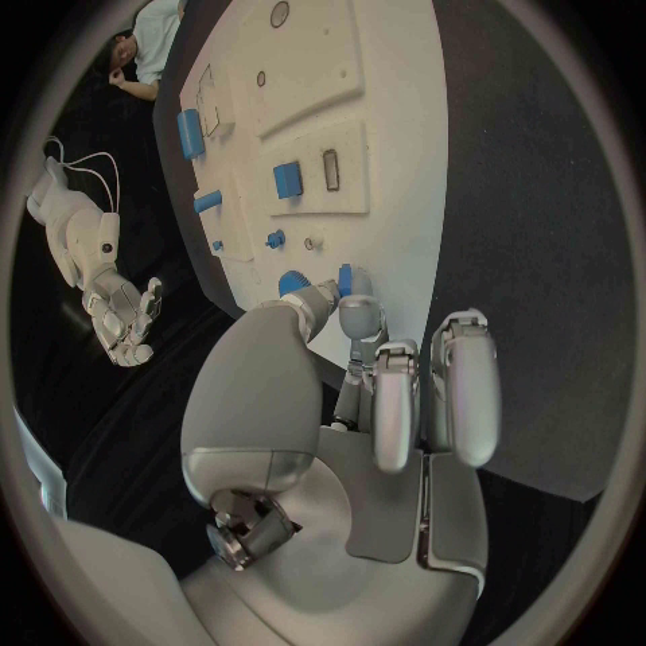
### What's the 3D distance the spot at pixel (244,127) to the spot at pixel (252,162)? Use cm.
3.4 cm

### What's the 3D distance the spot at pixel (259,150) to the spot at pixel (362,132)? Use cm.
11.5 cm

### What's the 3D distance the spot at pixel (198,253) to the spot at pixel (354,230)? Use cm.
50.8 cm

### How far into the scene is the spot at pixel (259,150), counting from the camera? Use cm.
14.7 cm

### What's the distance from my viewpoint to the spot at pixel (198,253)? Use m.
0.443 m

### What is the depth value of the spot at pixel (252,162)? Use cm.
16.0 cm

